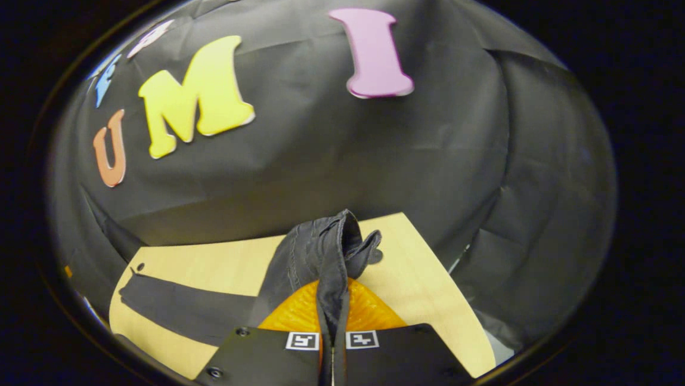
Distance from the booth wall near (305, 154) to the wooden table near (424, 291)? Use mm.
408 millimetres.
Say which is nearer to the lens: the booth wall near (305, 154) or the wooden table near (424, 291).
The wooden table.
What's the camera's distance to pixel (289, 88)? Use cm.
34.3 centimetres.
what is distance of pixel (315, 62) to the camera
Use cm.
32.2 centimetres.
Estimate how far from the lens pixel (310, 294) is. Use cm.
10.7 centimetres.
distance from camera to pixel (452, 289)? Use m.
0.281 metres.
